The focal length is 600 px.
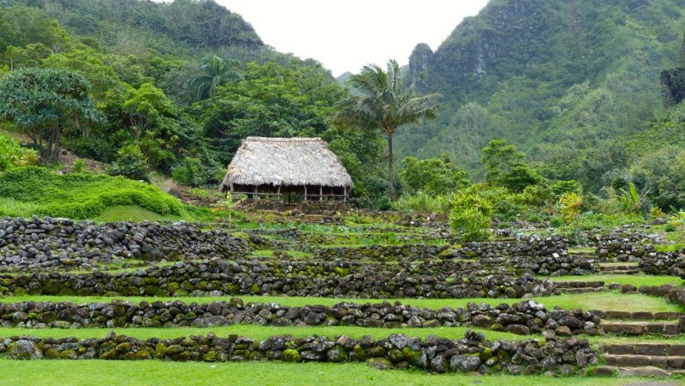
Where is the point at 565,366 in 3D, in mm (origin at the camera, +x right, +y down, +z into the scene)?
(2920, 2270, 7816)

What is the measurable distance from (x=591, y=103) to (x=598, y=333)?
63.7m

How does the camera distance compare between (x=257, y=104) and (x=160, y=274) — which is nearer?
(x=160, y=274)

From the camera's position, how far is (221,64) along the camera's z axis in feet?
183

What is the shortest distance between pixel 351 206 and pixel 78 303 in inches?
966

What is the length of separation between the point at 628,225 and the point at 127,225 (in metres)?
16.0

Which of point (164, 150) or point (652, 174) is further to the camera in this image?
point (164, 150)

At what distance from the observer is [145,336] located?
8.98 meters

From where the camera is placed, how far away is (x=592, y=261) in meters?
13.7

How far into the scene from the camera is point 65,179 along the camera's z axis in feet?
72.4

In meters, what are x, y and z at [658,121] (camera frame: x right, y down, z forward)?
(27.26, -6.16, 51.44)

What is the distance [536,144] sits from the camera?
60062 mm

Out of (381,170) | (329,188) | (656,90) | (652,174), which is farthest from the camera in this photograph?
(656,90)

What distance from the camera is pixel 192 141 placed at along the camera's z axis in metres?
44.3

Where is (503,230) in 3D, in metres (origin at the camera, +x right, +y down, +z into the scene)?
(5.61, 1.30, 20.86)

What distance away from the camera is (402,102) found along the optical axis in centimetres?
3831

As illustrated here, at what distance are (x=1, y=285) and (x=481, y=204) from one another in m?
14.2

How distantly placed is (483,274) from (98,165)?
29916 millimetres

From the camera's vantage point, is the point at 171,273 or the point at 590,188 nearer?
the point at 171,273

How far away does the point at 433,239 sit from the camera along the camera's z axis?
786 inches

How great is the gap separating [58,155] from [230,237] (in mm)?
19563

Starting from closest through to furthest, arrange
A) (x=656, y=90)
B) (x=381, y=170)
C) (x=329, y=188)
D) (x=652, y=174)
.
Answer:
(x=652, y=174)
(x=329, y=188)
(x=381, y=170)
(x=656, y=90)

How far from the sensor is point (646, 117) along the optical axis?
2351 inches
